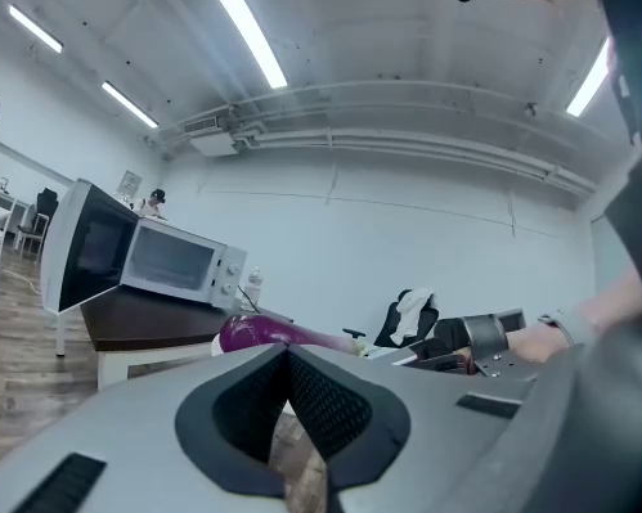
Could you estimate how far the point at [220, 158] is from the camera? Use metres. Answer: 3.209 metres.
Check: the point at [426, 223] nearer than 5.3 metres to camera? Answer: Yes.
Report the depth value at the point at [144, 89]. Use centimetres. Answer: 180.4 centimetres.
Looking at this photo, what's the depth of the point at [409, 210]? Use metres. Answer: 2.290 metres.
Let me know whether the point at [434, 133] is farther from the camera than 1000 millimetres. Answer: Yes.
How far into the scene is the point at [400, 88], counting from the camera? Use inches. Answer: 76.5 inches.
